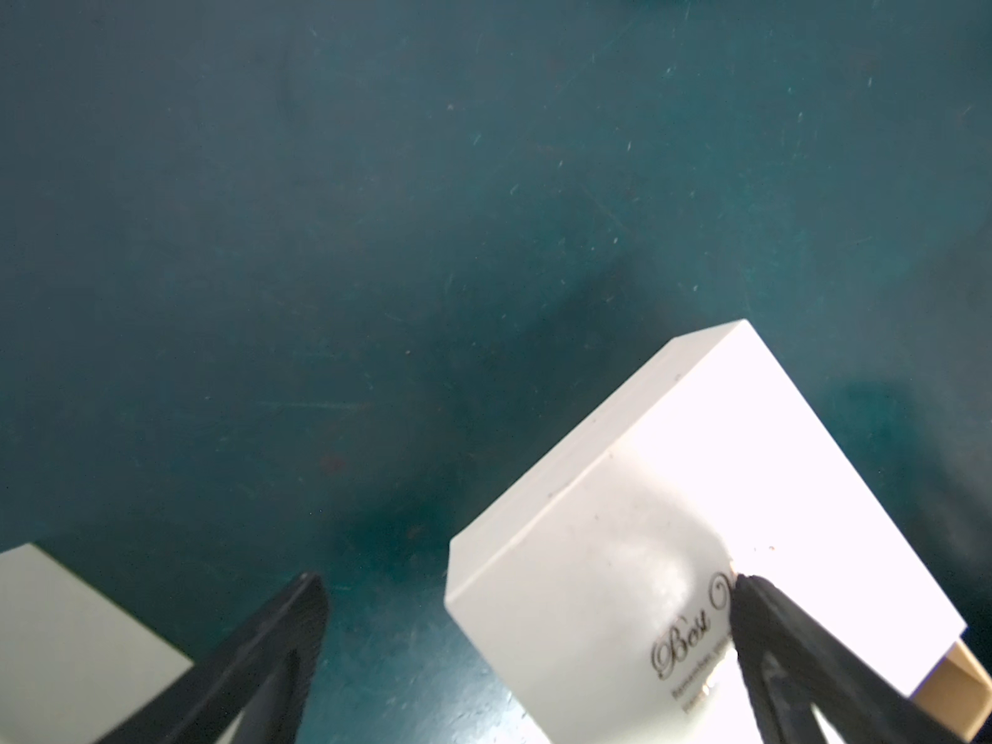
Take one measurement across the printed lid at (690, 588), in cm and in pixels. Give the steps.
Real span ≈ 8.8 cm
Edge pixels: (526, 709), (855, 469)
Span in pixels = √((855 - 526)² + (709 - 469)²) = 407 px
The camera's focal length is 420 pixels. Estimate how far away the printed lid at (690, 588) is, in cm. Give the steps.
Depth = focal length · real span / span in pixels = 420 · 8.8 / 407 = 9.1 cm
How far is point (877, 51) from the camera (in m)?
0.147
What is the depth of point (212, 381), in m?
0.113
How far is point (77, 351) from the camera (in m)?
0.109
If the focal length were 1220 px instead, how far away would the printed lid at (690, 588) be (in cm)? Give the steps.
Depth = focal length · real span / span in pixels = 1220 · 8.8 / 407 = 26.4 cm
